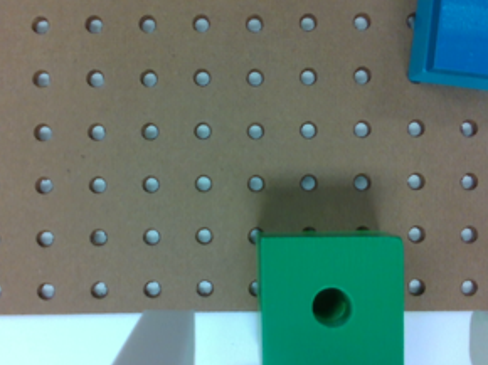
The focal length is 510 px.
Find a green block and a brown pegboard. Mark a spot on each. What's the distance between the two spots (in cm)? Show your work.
Green block: at (332, 291), depth ≈ 23.0 cm
Brown pegboard: at (335, 47), depth ≈ 24.0 cm
Difference in the image plane ≈ 11.1 cm
Depth difference = 24.0 − 23.0 = 1.0 cm
Straight-line distance = √(difference in the image plane² + depth difference²) = √(11.1² + 1.0²) = 11.1 cm
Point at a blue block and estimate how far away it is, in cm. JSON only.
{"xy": [450, 51], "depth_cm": 21.2}
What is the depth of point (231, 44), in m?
0.240
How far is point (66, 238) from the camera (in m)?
0.241
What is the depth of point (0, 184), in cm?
24.1
